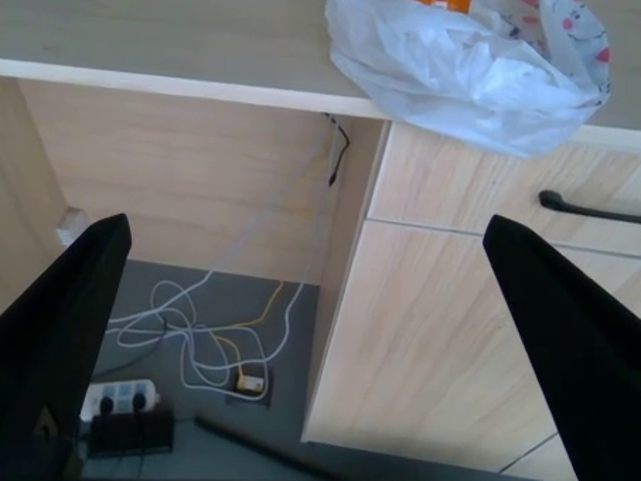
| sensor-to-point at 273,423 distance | 112.1 centimetres |
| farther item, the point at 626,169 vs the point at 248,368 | The point at 248,368 |
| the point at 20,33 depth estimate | 43.7 centimetres |
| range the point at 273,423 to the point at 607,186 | 90.2 centimetres |
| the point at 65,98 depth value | 95.1 centimetres |
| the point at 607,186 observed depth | 46.6 centimetres |
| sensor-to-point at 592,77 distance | 43.1 centimetres |
